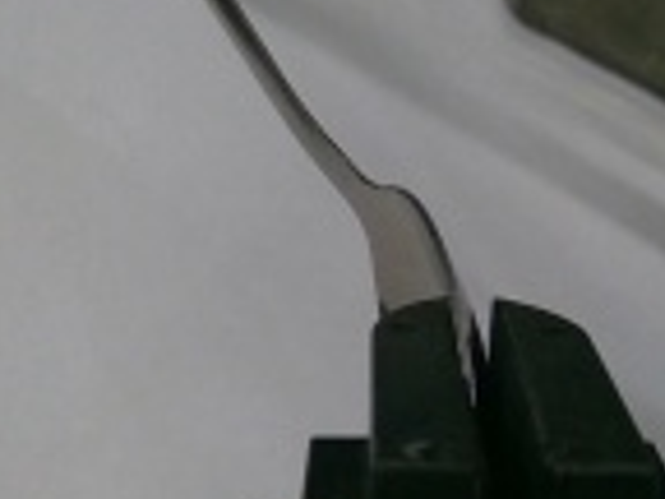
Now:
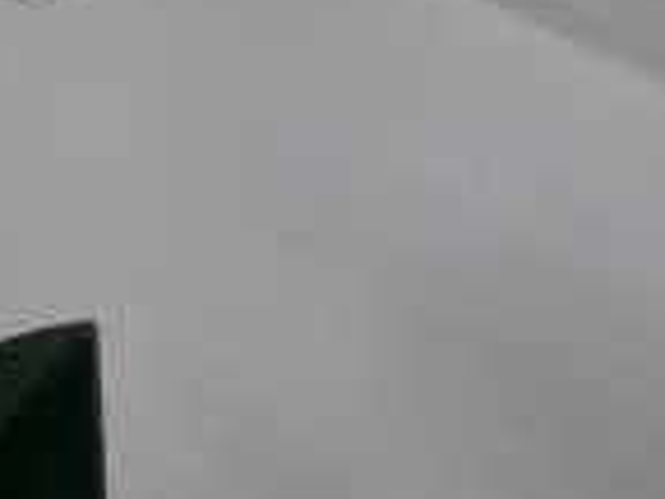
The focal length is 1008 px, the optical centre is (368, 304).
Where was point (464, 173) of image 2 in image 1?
[201, 173]
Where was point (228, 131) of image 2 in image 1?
[0, 135]
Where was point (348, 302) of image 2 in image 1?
[97, 298]
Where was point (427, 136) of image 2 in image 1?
[172, 138]
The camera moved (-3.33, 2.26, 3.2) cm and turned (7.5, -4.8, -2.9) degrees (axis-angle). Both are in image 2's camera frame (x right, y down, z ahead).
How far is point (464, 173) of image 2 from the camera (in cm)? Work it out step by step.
Same point in image 1: (201, 173)
Lens distortion: small
With the camera's turn undone = (201, 173) rotated by (-7.5, 4.8, 2.9) degrees = (291, 300)
Shift in x = 291 − 464 = -173 px
Pixels from centre = 291 − 368 = -77 px
Depth = (focal length × move right − pixels from centre × move ahead) / shift = (1008 × (-3.33) − (-77) × 3.2) / (-173) = (-3356.64 − (-246.4)) / (-173) = -3110.24 / (-173) = 18.0 cm
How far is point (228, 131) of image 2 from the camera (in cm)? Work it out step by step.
Same point in image 1: (0, 135)
Lens distortion: small
With the camera's turn undone = (0, 135) rotated by (-7.5, 4.8, 2.9) degrees = (103, 256)
Shift in x = 103 − 228 = -125 px
Pixels from centre = 103 − 368 = -265 px
Depth = (focal length × move right − pixels from centre × move ahead) / shift = (1008 × (-3.33) − (-265) × 3.2) / (-125) = (-3356.64 − (-848)) / (-125) = -2508.64 / (-125) = 20.1 cm
